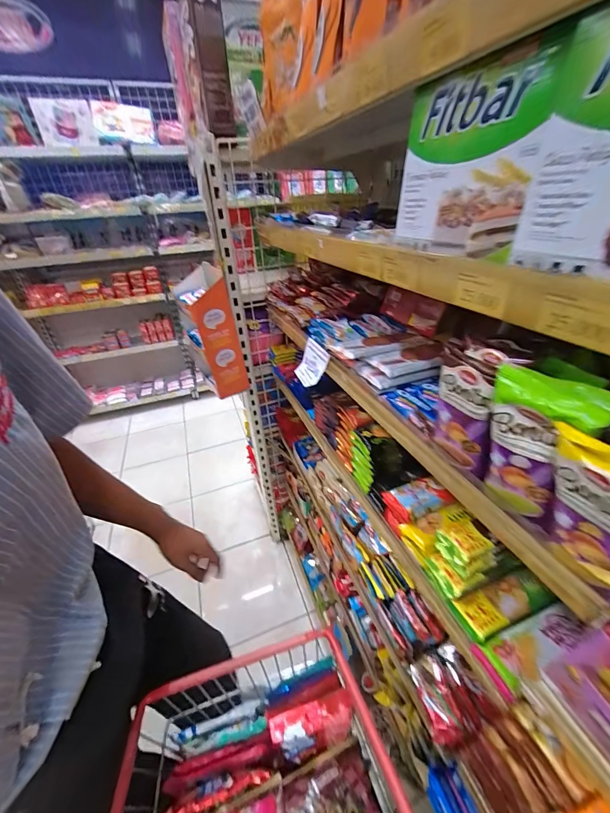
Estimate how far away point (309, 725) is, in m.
0.490
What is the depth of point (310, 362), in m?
0.637
